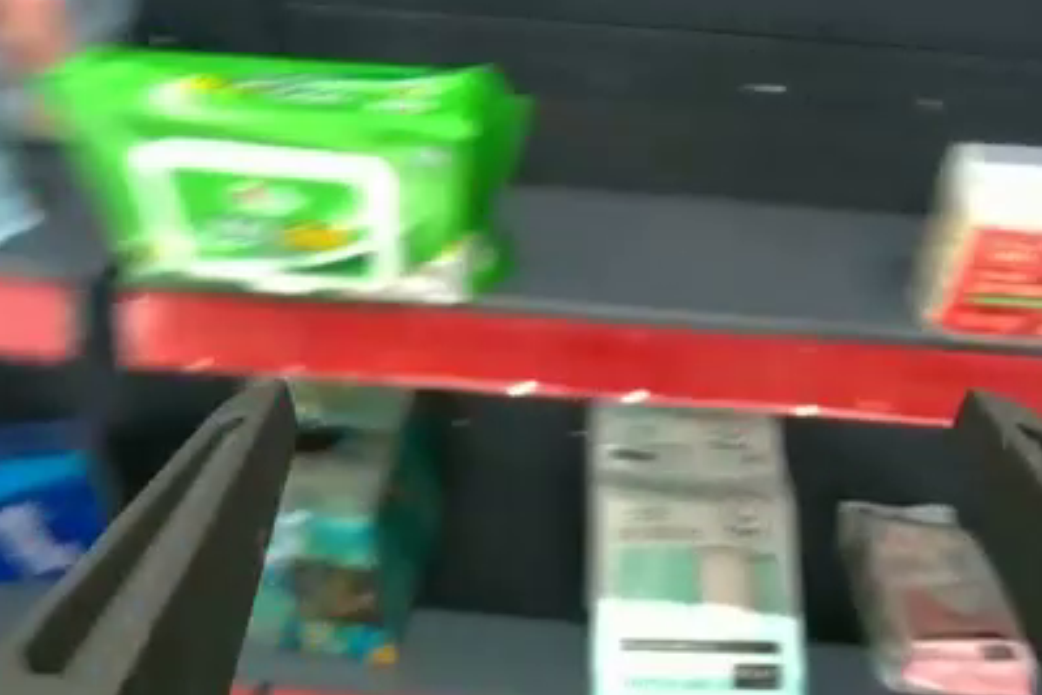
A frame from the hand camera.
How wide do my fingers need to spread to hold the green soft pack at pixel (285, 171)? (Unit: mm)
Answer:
111 mm
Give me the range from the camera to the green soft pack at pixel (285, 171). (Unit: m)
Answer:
0.383 m
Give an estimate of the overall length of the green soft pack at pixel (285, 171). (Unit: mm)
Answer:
196 mm
